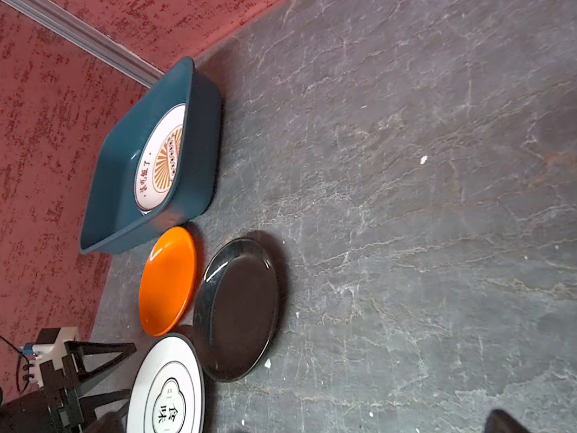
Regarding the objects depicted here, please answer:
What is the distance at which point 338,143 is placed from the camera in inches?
15.44

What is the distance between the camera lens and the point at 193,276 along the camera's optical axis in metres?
0.49

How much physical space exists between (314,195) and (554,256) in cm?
22.3

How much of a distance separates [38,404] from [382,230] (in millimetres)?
427

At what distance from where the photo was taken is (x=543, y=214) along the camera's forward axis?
0.785ft

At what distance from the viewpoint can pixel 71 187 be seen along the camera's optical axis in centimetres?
75.8

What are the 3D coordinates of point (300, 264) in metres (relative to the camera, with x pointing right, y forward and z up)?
(0.013, 0.380, -0.047)

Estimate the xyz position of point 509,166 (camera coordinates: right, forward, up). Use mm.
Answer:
(162, 264, 34)

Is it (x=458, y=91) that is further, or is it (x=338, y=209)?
(x=338, y=209)

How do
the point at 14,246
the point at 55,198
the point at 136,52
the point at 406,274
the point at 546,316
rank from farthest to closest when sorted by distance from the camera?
the point at 136,52
the point at 55,198
the point at 14,246
the point at 406,274
the point at 546,316

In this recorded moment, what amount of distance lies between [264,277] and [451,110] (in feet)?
0.80

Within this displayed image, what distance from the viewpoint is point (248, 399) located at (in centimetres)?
37.7

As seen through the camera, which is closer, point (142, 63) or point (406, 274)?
point (406, 274)

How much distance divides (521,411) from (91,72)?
901mm

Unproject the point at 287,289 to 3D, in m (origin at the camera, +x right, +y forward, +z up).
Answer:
(0.000, 0.381, -0.072)

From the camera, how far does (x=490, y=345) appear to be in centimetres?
23.9

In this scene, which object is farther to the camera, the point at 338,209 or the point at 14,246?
the point at 14,246

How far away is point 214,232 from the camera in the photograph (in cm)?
51.3

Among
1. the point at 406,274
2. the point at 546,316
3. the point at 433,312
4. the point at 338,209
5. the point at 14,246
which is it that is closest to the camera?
the point at 546,316

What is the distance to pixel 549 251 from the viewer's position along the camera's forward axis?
231 mm

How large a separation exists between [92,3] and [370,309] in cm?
74.1

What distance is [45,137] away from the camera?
28.79 inches
